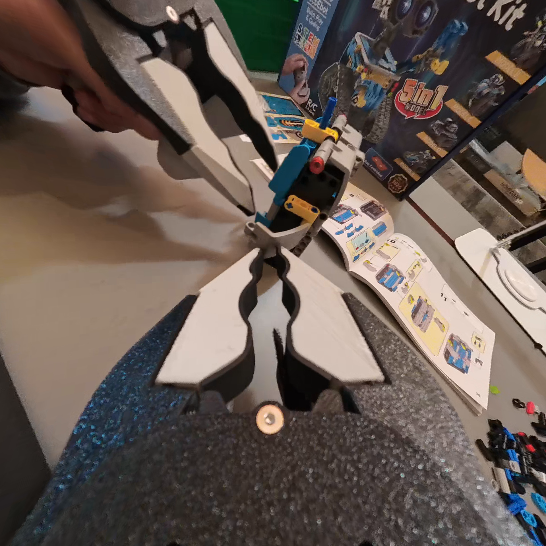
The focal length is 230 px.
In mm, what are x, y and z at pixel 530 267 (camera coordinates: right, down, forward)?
(1661, -36, 1480)

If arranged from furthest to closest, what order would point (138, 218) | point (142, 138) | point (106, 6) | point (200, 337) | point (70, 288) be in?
point (142, 138)
point (138, 218)
point (70, 288)
point (106, 6)
point (200, 337)

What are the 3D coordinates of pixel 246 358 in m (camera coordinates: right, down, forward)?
(-0.008, 0.026, 0.071)

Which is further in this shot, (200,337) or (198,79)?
(198,79)

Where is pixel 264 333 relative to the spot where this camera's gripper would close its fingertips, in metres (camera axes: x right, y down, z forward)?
(-0.006, 0.064, 0.033)

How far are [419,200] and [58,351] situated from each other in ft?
1.707

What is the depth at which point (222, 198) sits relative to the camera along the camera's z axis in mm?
240

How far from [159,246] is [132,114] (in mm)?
91

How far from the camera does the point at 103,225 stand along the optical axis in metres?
0.178

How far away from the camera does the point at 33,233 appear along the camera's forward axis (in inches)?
6.17

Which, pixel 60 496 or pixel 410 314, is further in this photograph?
pixel 410 314

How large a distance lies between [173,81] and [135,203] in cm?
10.7

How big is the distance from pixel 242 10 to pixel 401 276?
0.433 m

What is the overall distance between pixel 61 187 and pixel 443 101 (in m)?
0.425

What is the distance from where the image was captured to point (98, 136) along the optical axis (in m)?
0.219

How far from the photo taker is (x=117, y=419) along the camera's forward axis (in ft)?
0.181

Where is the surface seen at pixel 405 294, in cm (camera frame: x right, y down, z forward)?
(14.9, 2.4, 25.8)

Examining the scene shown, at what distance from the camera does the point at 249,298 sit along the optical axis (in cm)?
10.0

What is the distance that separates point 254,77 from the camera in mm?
414

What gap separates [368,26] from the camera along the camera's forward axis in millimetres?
304

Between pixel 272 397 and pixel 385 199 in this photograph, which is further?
pixel 385 199

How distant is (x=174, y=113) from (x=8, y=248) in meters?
0.138

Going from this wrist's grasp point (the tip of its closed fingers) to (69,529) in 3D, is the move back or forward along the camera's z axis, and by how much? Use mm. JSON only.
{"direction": "back", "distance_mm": 115}

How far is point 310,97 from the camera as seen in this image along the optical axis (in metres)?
0.404

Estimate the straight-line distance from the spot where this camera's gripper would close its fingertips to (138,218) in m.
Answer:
0.122

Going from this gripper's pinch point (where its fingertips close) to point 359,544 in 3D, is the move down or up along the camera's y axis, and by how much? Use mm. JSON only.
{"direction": "down", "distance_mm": 59}

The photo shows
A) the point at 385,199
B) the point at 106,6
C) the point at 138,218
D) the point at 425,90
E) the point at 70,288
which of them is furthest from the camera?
the point at 385,199
